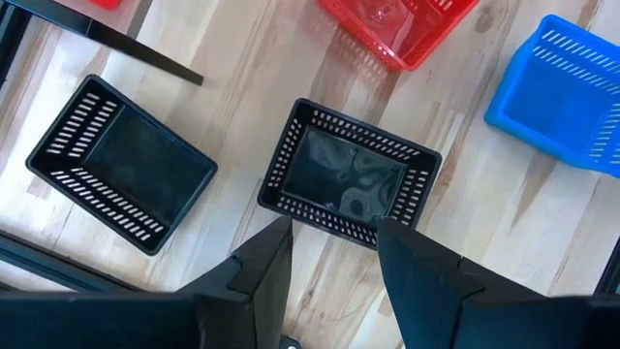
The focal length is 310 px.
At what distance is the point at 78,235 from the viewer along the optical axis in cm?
36.2

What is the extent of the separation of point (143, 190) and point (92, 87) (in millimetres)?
118

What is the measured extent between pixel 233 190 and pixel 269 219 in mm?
54

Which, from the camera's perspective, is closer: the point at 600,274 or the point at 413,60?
the point at 413,60

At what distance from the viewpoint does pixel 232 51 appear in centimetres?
36.0

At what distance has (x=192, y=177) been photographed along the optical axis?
360 mm

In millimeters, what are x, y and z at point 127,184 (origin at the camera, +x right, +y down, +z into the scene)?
(-213, 8, 359)

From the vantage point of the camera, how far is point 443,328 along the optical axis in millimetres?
66

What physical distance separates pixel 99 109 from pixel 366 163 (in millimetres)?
299

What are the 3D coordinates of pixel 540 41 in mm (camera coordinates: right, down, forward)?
(246, -147, 334)

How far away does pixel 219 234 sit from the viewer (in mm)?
367

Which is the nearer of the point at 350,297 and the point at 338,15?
the point at 338,15

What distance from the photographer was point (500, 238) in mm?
375

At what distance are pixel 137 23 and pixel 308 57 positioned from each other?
0.200 m

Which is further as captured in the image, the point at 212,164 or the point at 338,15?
the point at 338,15

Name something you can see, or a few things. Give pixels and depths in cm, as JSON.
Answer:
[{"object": "black basket", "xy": [349, 179], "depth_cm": 36.5}]

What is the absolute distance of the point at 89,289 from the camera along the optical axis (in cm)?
35.1

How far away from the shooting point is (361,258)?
1.228 feet
